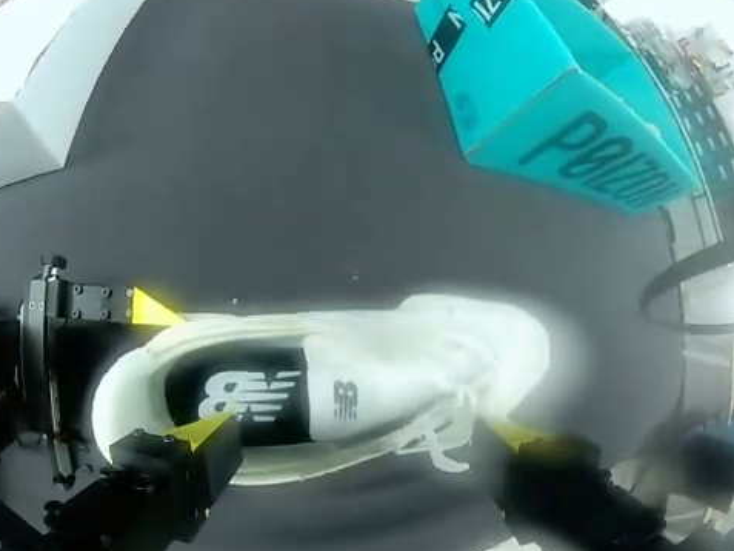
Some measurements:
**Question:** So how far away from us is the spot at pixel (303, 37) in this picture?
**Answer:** ~28 centimeters

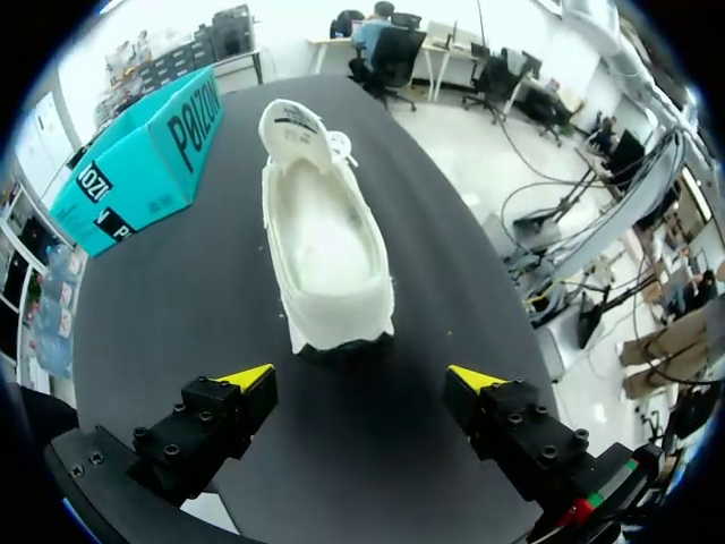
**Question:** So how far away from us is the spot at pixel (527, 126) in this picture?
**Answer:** ~246 centimeters

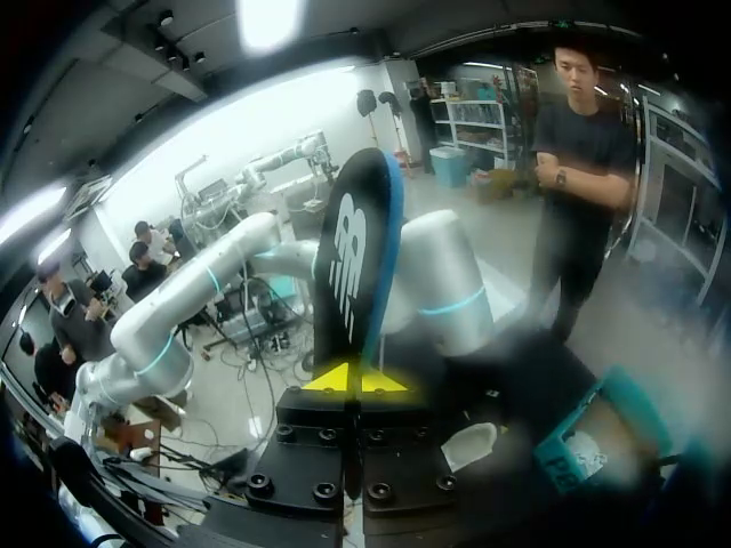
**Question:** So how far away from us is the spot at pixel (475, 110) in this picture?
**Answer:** ~262 centimeters

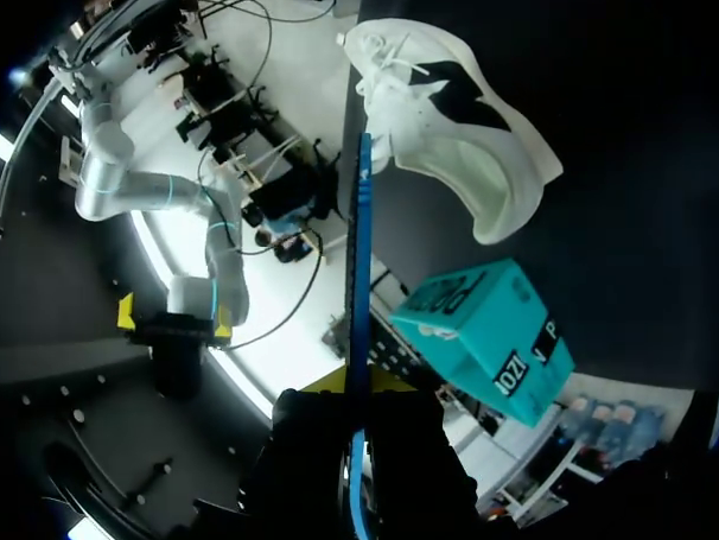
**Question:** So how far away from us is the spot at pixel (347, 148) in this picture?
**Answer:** ~53 centimeters

